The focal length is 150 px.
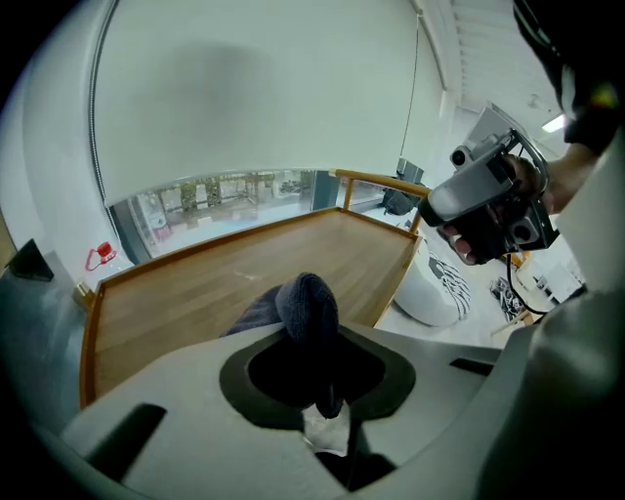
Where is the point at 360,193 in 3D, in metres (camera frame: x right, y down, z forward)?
(0.464, -0.497, 1.298)

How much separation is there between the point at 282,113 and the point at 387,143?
0.853 m

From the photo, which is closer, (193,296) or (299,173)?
(193,296)

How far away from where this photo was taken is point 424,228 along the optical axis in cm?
215.5

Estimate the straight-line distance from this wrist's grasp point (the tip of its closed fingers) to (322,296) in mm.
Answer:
39

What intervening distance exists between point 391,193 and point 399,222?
305 millimetres

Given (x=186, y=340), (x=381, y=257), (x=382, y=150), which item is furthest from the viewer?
(x=382, y=150)

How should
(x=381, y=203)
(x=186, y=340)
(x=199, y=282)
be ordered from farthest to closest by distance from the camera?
(x=381, y=203) > (x=199, y=282) > (x=186, y=340)

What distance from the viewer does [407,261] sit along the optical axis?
262mm

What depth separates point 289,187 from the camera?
0.822m

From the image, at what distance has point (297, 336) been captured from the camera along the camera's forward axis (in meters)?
0.074

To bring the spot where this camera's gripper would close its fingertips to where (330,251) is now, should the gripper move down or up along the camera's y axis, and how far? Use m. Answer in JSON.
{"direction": "up", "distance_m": 0.044}

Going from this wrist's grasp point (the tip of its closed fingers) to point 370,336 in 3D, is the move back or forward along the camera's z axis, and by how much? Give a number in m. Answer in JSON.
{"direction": "back", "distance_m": 0.036}

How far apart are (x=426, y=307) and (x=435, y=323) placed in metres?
0.166

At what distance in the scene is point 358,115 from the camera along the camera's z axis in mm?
579

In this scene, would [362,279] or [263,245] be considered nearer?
[362,279]

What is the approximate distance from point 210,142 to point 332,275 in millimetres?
448

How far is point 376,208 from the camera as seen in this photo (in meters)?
1.426

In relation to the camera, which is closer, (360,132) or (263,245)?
(263,245)

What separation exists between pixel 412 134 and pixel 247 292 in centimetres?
185.0

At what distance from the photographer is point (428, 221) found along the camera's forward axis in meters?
0.089

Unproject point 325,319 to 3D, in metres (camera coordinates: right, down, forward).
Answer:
(0.008, 0.040, 0.077)

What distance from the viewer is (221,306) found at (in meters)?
0.163

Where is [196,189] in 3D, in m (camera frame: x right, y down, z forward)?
(-0.554, -0.276, 0.584)

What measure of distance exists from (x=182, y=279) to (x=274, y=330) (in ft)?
0.670

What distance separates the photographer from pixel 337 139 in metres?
0.576

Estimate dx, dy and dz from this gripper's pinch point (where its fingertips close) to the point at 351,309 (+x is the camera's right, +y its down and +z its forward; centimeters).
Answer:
(4.4, 2.7, 6.9)
